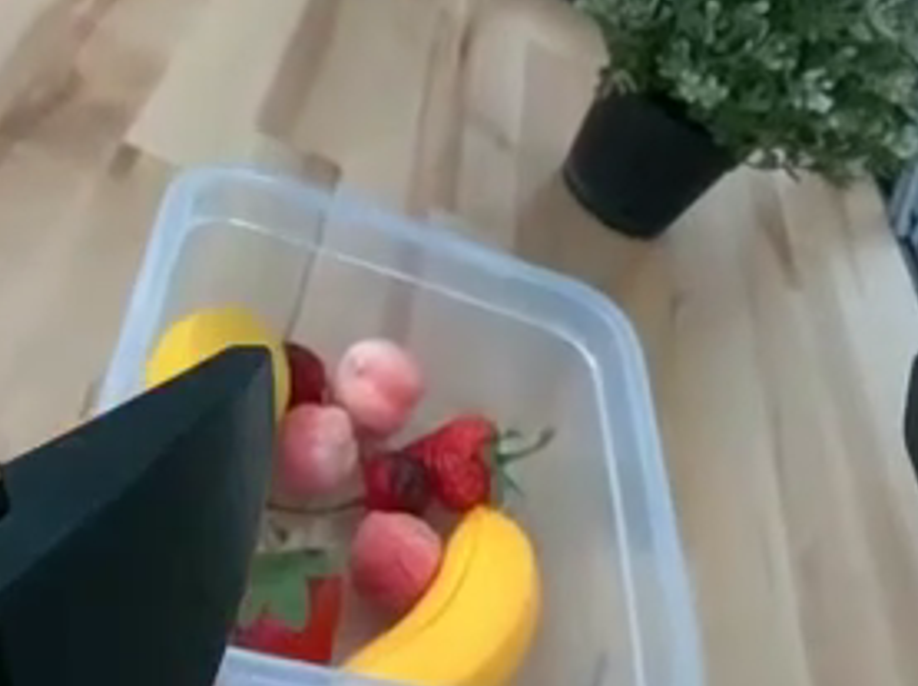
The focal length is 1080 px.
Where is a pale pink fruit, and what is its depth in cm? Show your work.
Position in the image: (376, 389)
Edges: (344, 354), (405, 415)
Size in the image = √((405 − 344)² + (415 − 354)²) = 86 px
True size ≈ 3.0 cm
Depth = focal length × true size / size in the image = 1080 × 3.0 / 86 = 37.7 cm
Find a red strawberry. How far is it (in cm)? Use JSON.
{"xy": [286, 621], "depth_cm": 29.3}
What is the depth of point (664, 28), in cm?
50.4
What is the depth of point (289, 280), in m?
0.38
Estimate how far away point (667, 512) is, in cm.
32.4
